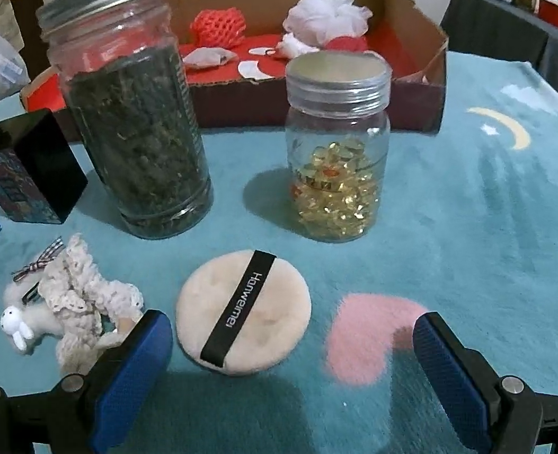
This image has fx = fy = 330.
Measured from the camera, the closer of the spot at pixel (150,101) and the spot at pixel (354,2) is the spot at pixel (150,101).
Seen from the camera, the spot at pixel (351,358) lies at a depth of 11.2 centimeters.
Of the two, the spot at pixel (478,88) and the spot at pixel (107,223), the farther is the spot at pixel (478,88).
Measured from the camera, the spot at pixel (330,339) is 11.9 centimeters away.
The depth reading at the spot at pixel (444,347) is 8.4 centimeters.
